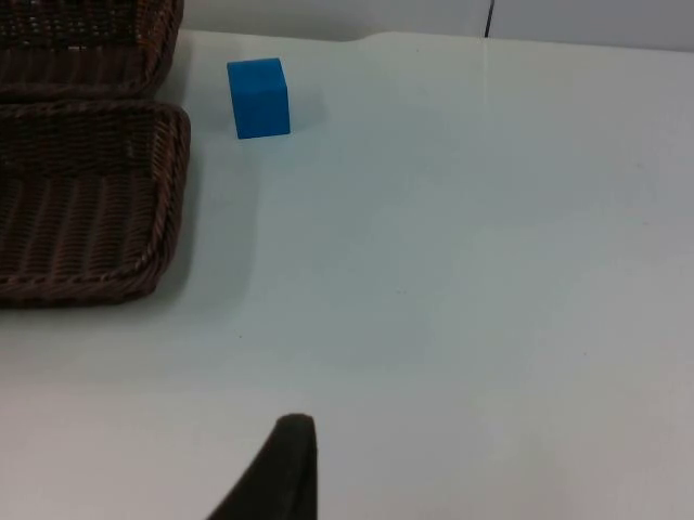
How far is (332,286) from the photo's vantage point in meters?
0.498

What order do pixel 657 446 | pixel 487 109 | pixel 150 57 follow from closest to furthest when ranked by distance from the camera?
1. pixel 657 446
2. pixel 150 57
3. pixel 487 109

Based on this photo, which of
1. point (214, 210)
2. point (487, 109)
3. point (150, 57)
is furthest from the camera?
point (487, 109)

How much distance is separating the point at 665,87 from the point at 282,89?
1.283 feet

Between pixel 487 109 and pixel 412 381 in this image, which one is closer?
pixel 412 381

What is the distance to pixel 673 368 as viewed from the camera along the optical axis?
0.455 m

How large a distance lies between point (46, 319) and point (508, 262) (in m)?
0.345

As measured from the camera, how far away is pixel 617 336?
18.57 inches

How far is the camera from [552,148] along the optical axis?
608mm

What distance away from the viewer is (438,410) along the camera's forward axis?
43.1 centimetres

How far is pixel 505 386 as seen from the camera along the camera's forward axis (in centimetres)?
44.3

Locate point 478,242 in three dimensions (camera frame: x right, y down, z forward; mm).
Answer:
(107, -29, 530)

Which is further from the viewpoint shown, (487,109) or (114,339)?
(487,109)

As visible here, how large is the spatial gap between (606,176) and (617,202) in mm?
33

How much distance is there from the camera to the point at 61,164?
21.71 inches

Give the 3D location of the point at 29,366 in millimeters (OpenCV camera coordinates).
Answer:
(-212, 59, 449)

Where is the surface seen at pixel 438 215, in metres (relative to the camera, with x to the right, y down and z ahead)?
(0.077, -0.053, 0.550)

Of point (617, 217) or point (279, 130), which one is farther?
point (279, 130)

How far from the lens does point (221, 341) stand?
0.464 meters

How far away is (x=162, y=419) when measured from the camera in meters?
0.424

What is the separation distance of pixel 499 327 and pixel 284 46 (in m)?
0.412

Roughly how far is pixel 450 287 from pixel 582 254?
0.113 m
